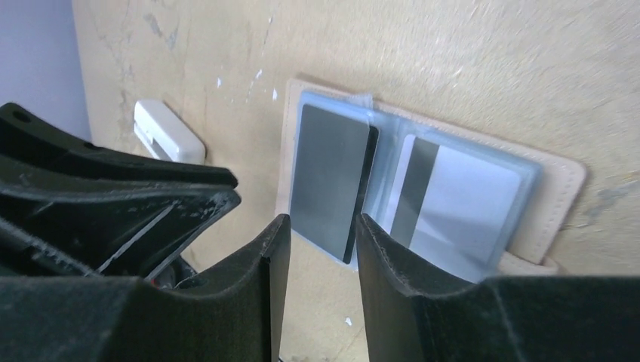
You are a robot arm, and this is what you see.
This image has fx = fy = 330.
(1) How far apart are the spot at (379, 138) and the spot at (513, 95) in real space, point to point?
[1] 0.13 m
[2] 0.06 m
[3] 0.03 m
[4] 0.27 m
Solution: 2
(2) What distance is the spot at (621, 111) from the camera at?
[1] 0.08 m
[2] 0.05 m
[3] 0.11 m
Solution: 3
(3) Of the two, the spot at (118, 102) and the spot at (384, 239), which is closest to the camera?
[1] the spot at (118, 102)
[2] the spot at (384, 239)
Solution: 2
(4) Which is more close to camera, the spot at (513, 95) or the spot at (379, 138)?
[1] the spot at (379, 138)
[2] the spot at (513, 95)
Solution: 2
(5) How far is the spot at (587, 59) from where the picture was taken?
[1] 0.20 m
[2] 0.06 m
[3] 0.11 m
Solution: 3
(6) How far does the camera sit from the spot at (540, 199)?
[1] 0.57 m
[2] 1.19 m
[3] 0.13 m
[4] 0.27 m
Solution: 3
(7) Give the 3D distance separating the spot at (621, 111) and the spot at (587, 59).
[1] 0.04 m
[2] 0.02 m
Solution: 2
